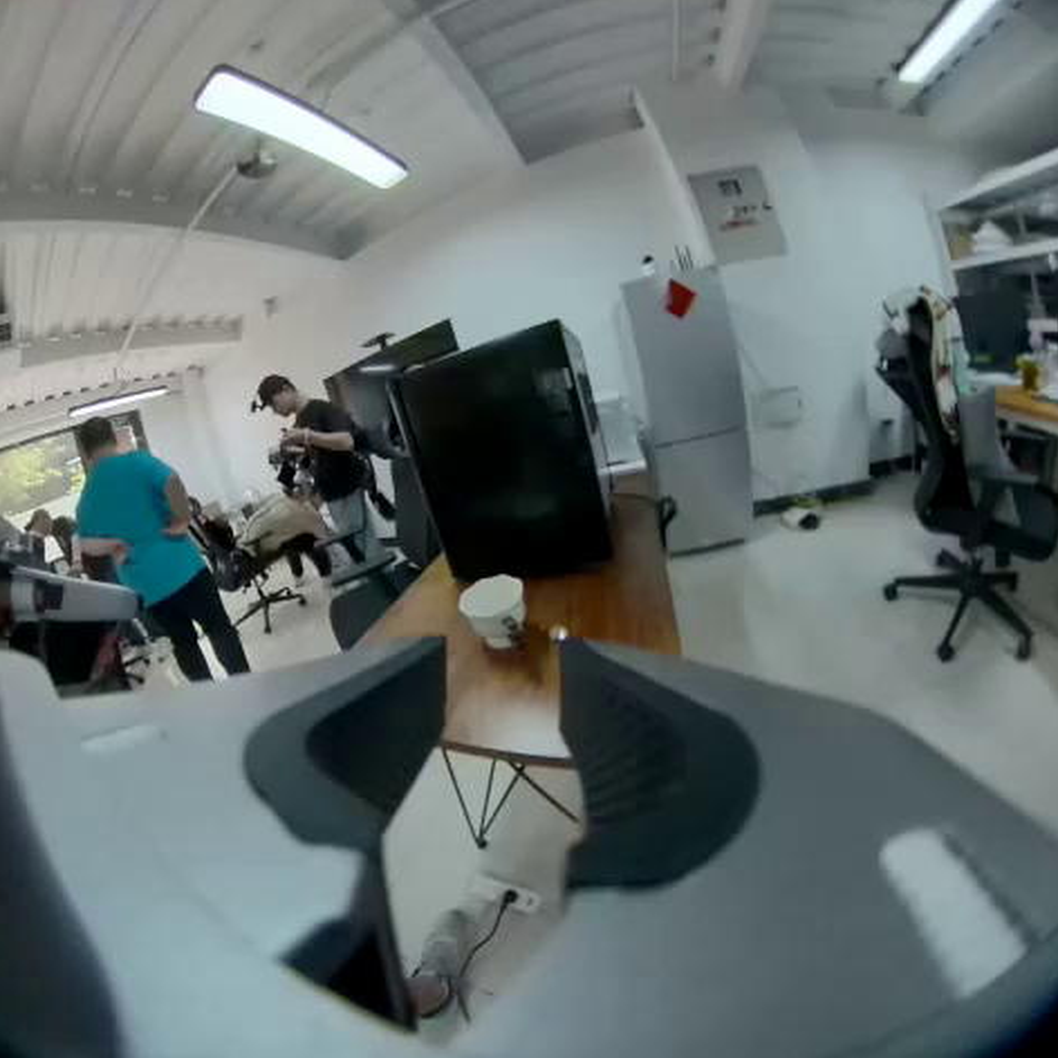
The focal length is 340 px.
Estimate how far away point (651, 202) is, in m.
1.59
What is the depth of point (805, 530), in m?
1.50
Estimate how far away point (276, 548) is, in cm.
242.0
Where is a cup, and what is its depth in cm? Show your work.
Position in the image: (489, 601)
Endpoints: (488, 578), (499, 649)
Span in the image = √((499 - 488)² + (649 - 578)²) = 72 px
Actual span ≈ 11.7 cm
Distance from the camera = focal length · actual span / span in the image = 340 · 11.7 / 72 = 55.2 cm
